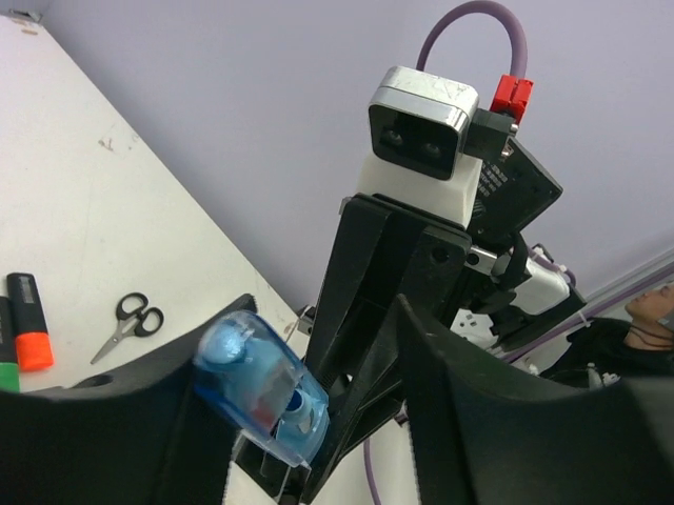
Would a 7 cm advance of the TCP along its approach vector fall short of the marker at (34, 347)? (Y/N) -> Y
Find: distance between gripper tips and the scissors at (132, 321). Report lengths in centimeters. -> roughly 43.7 cm
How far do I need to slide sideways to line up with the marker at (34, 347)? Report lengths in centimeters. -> left 28.1 cm
